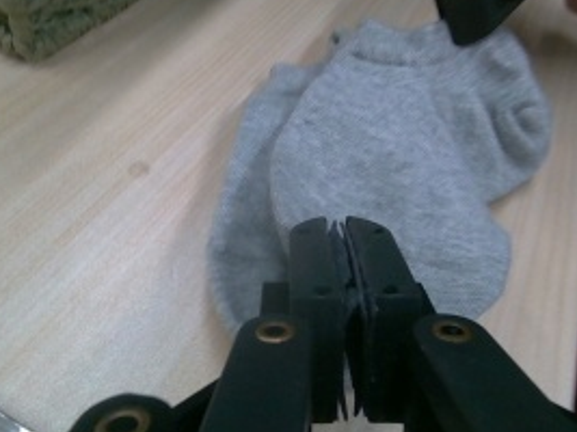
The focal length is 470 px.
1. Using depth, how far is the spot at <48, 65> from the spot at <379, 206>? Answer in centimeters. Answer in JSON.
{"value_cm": 11.9}
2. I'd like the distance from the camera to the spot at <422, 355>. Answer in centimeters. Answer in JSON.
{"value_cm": 6.4}
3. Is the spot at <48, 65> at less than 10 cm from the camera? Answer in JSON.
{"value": false}
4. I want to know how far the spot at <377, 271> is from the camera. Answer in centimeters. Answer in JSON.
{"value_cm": 8.1}
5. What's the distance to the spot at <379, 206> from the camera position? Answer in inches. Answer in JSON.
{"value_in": 4.9}
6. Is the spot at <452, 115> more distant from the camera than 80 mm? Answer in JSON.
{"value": true}
